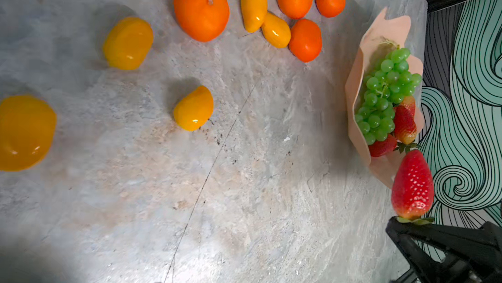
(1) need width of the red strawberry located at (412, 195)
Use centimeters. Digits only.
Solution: 3.2
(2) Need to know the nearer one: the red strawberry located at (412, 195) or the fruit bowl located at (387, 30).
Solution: red strawberry
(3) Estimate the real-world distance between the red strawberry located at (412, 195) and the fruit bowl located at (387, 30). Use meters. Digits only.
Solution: 0.278
